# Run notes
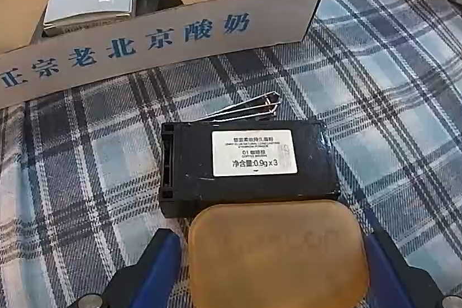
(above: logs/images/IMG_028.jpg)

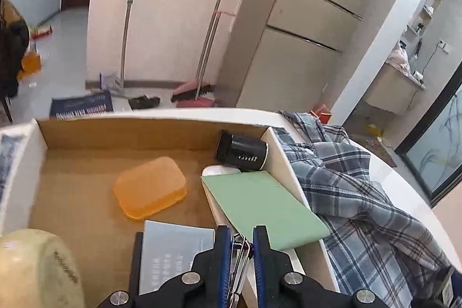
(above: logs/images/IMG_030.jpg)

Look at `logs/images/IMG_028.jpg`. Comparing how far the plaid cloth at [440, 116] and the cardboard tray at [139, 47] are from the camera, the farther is the plaid cloth.
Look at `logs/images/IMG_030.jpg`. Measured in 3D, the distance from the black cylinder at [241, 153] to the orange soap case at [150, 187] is 8.7 centimeters.
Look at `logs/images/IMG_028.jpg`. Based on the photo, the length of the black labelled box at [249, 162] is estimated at 6.5 centimeters.
